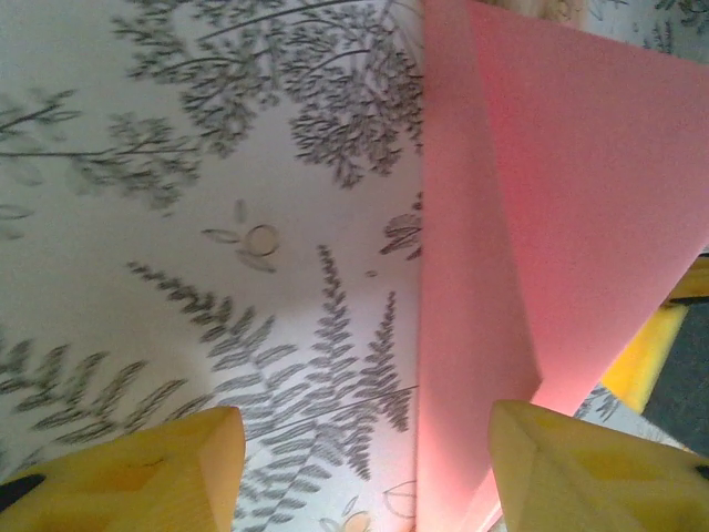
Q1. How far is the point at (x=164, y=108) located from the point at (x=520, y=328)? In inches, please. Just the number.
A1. 3.6

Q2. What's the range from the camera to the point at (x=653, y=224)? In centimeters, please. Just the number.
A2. 9.0

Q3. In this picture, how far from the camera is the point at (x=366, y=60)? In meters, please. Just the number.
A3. 0.106

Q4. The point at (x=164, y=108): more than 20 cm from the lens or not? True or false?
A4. false

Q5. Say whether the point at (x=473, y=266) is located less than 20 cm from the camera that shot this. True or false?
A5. true

